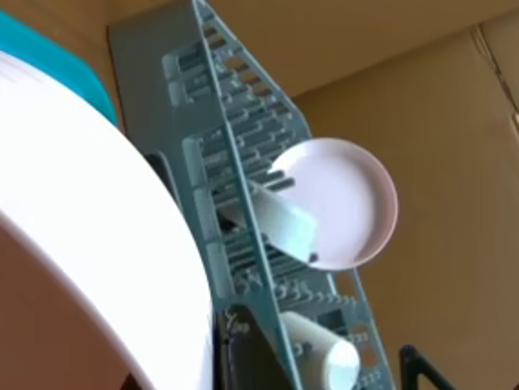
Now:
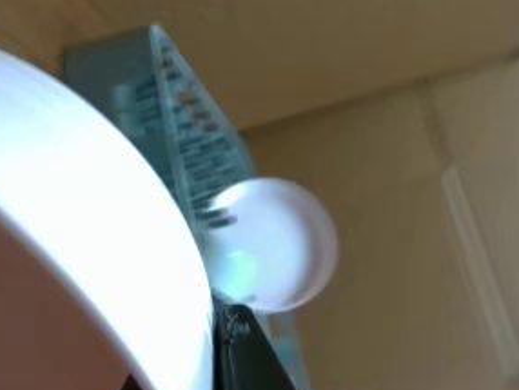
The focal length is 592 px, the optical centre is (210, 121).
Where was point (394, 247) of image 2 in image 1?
[463, 199]
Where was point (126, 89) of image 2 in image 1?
[171, 59]
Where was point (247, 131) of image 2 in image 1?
[304, 94]
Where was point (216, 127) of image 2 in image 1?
[269, 92]
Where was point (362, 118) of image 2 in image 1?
[419, 71]
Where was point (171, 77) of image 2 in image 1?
[216, 44]
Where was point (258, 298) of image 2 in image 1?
[321, 257]
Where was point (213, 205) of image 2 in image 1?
[270, 168]
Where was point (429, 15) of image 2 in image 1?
out of view
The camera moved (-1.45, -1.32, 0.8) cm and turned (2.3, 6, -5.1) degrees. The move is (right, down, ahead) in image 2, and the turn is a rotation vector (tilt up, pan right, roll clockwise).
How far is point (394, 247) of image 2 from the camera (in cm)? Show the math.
In image 1: (463, 199)
Lens distortion: small
Without the rotation = (463, 199) rotated by (-2.3, -6, 5.1) degrees = (385, 239)
Disparity in x = 385 - 394 = -9 px, too small to triangulate
Estimated depth ≈ 113.9 cm
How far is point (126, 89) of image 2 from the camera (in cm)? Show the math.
In image 1: (171, 59)
Lens distortion: small
Without the rotation = (171, 59) rotated by (-2.3, -6, 5.1) degrees = (113, 76)
Disparity in x = 113 - 126 = -13 px
Pixels from centre = 113 - 210 = -97 px
Depth = (focal length × move right - pixels from centre × move ahead) / disparity = (592 × (-1.45) - (-97) × 0.8) / (-13) = (-858.4 - (-77.6)) / (-13) = -780.8 / (-13) = 60.1 cm
